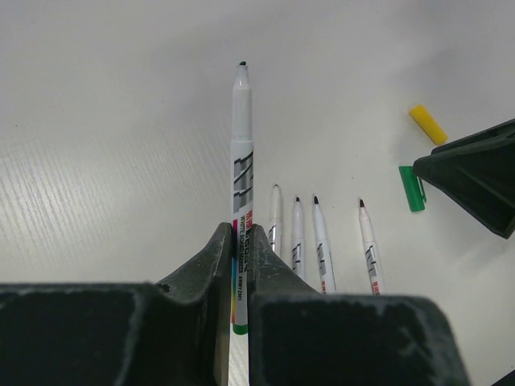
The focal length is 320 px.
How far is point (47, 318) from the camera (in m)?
0.03
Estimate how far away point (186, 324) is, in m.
0.04
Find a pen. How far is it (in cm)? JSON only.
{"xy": [242, 145], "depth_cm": 12.9}
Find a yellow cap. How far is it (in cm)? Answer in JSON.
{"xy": [419, 112], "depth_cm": 28.3}
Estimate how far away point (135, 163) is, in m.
0.24
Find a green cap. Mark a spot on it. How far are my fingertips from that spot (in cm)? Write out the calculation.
Where the fingertips would meet: pixel (259, 234), depth ≈ 14.9 cm
Green cap: pixel (414, 188), depth ≈ 27.4 cm
Forward = object depth − fingertip depth = 27.4 − 14.9 = 12.5 cm
Right of the fingertips ≈ 13.6 cm
Down from the fingertips ≈ -2.5 cm
Distance = √(forward² + right² + down²) = √(12.5² + 13.6² + (-2.5)²) = 18.6 cm
